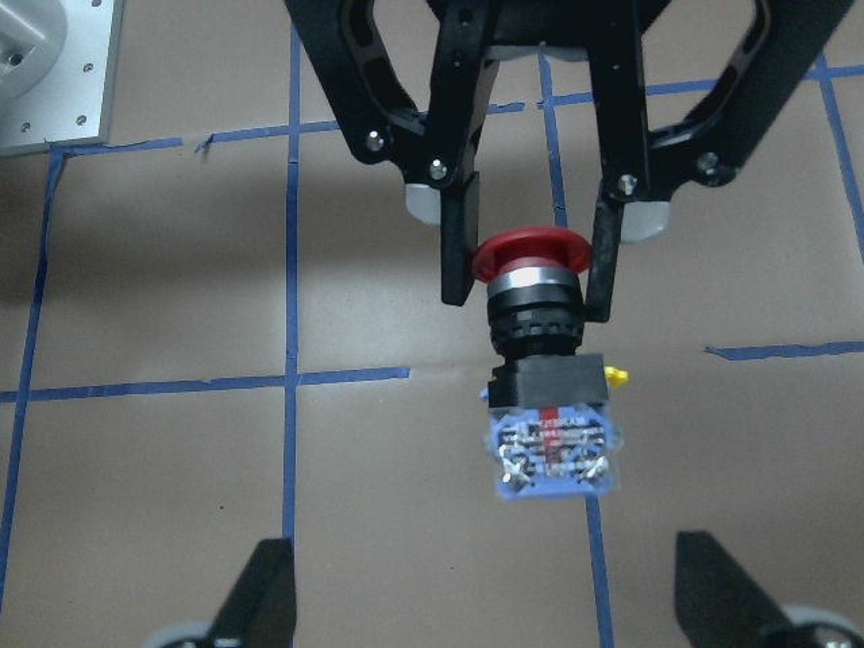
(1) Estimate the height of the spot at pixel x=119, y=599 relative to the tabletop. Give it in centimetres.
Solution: It's 0.0 centimetres up.
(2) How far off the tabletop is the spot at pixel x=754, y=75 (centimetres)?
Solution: Its height is 35.9 centimetres.
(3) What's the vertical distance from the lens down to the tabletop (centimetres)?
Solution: The camera is at 50.4 centimetres.
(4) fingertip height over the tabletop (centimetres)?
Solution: The tips are 33.5 centimetres up.
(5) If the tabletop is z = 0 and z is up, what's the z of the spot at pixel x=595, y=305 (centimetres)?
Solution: Its height is 29.8 centimetres.
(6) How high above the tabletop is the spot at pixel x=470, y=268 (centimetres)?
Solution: Its height is 29.4 centimetres.
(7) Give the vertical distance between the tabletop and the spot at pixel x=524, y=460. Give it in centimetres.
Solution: It's 29.7 centimetres up.
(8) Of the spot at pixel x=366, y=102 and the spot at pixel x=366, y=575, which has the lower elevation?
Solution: The spot at pixel x=366, y=575 is lower.
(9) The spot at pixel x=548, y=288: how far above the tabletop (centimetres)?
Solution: Its height is 30.3 centimetres.
